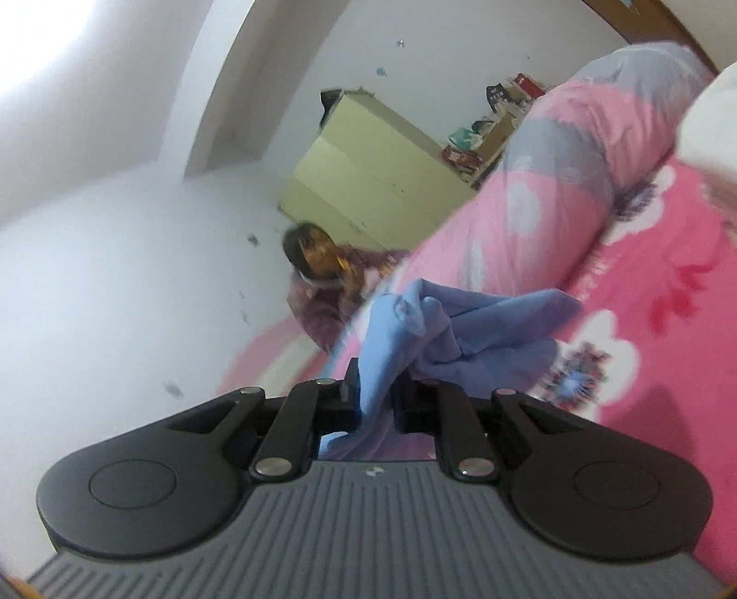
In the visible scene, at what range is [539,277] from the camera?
0.594 m

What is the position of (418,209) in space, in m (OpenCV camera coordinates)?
(0.293, -0.535, 2.253)

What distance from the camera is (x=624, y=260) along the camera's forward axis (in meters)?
0.502

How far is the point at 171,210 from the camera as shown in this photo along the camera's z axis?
6.718 feet

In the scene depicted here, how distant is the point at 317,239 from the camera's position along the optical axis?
132.5 centimetres

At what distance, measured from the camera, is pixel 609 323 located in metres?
0.455

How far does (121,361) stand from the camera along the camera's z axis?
1322 millimetres

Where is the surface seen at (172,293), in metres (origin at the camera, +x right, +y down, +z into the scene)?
(-1.146, 0.022, 1.708)

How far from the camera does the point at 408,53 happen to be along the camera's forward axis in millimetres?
2041

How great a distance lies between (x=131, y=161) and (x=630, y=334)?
297.0cm

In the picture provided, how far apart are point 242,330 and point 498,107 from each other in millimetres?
2013

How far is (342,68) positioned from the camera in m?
2.258

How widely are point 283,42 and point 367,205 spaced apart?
1619 mm

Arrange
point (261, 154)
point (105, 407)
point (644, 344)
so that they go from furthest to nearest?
point (261, 154), point (105, 407), point (644, 344)

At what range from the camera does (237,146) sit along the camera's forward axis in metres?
2.878

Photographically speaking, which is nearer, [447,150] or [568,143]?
[568,143]

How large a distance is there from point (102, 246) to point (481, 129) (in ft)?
8.220

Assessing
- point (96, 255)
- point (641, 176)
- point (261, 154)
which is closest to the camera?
point (641, 176)

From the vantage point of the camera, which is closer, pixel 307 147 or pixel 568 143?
pixel 568 143

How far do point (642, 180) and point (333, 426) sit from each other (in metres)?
0.753

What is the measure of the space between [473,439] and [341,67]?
281.6 centimetres

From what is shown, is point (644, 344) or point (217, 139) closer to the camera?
point (644, 344)

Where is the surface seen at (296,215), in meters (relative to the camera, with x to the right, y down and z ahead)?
(-0.599, -0.562, 2.550)
